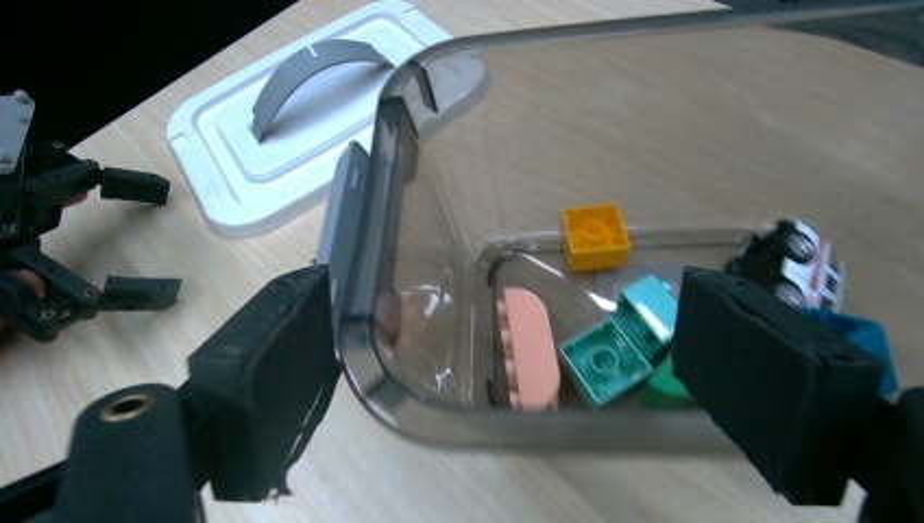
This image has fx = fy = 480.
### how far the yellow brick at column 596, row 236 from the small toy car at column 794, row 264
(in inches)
roughly 3.7 in

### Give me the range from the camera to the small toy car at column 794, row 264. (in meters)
I'd estimate 0.216 m.

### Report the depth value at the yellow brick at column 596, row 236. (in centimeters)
Roughly 26.6 cm.

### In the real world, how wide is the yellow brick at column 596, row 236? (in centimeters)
My estimate is 3.7 cm.

